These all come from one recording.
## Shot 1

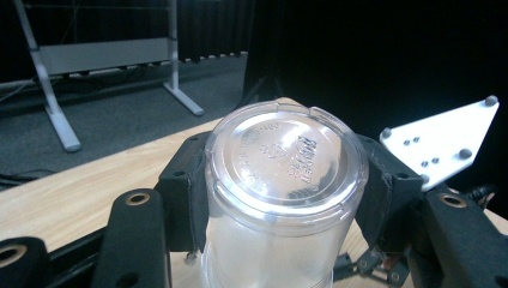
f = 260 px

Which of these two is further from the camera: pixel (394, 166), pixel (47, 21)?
pixel (47, 21)

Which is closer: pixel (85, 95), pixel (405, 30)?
pixel (405, 30)

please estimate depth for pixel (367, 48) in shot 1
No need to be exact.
1.1 m

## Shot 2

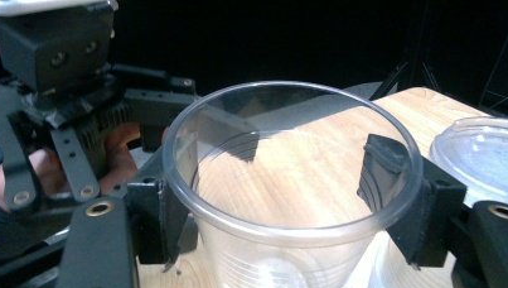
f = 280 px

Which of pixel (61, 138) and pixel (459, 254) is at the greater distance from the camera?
pixel (61, 138)

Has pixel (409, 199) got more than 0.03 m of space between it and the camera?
yes

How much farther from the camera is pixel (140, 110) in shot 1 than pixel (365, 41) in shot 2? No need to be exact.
0.4 m

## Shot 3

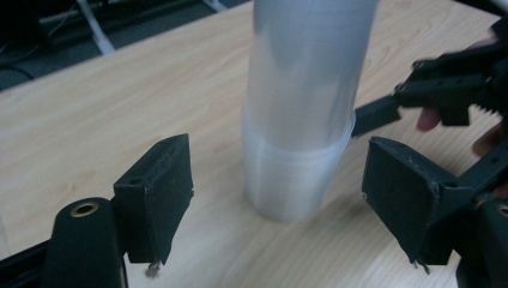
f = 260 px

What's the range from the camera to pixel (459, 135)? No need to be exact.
0.3 m

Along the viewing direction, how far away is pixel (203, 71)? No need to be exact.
0.4 m

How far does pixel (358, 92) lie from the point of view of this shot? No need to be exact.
0.3 m

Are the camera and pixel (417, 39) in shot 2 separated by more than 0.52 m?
yes

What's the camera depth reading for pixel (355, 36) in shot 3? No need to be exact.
0.1 m

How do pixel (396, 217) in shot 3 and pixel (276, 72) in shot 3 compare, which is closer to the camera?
pixel (396, 217) in shot 3

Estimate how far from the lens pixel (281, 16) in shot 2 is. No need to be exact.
1.1 m

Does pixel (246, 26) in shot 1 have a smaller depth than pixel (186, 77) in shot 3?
no

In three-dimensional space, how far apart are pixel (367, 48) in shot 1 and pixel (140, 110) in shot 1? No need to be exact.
1.4 m

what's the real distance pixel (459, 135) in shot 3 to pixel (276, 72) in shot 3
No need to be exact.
0.3 m

